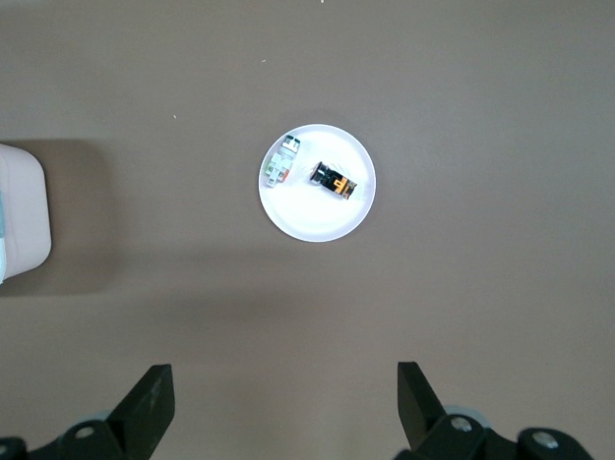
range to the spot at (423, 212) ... 0.620 m
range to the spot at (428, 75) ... 0.598 m
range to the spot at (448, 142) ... 0.608 m
